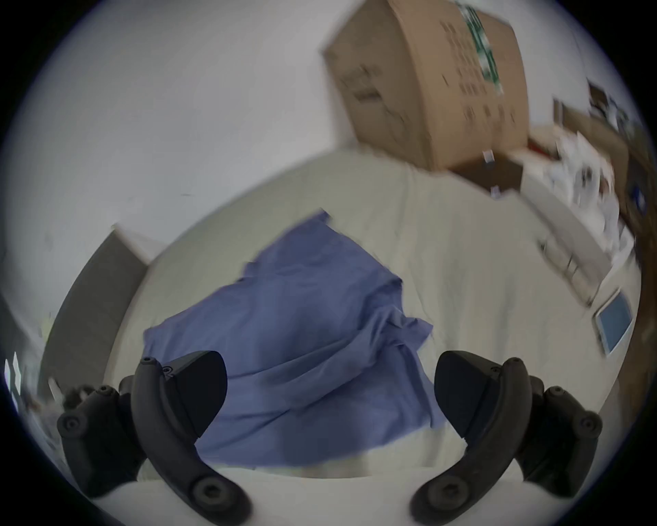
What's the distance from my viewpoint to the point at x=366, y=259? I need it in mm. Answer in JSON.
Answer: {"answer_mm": 306}
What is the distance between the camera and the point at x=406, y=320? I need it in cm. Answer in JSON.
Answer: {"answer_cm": 21.7}
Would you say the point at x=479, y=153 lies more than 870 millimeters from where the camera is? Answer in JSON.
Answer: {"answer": false}
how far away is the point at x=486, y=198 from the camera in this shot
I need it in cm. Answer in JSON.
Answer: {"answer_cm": 31.1}
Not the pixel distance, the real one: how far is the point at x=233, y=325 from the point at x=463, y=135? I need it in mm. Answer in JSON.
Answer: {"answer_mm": 689}
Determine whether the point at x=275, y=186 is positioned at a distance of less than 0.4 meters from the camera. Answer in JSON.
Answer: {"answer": false}
